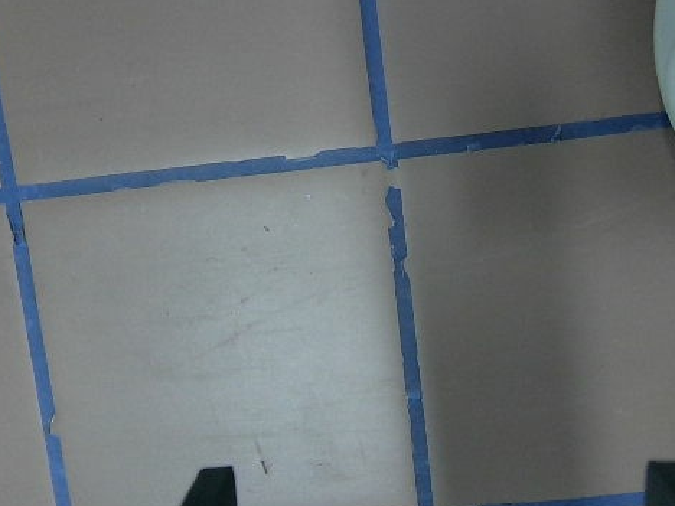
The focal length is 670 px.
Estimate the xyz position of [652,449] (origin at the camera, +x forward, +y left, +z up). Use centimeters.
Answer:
(41.5, -20.0, -12.5)

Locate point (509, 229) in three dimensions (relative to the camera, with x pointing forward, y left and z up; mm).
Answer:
(406, -106, 14)

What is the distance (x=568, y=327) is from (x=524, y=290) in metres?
0.037

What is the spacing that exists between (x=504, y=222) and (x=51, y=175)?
0.284 metres

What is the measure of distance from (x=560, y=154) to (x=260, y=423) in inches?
10.01

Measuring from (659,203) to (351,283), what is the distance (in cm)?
19.5

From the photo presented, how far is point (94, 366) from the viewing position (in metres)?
0.446

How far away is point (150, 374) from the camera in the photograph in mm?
443

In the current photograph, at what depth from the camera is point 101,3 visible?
41.3 centimetres

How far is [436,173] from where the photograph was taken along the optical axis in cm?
40.5

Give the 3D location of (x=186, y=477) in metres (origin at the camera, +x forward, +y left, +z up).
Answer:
(0.450, 0.098, -0.148)

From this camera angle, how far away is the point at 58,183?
431 millimetres

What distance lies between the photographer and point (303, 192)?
0.416 m

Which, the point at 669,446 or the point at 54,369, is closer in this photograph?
the point at 669,446

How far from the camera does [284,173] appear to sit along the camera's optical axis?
415 millimetres

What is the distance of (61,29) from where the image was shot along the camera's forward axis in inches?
16.43

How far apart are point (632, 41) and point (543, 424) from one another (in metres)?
0.242

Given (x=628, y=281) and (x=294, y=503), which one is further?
(x=294, y=503)

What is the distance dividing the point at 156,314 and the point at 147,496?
0.405ft

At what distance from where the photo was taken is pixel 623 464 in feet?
1.372

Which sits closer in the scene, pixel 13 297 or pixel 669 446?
pixel 669 446
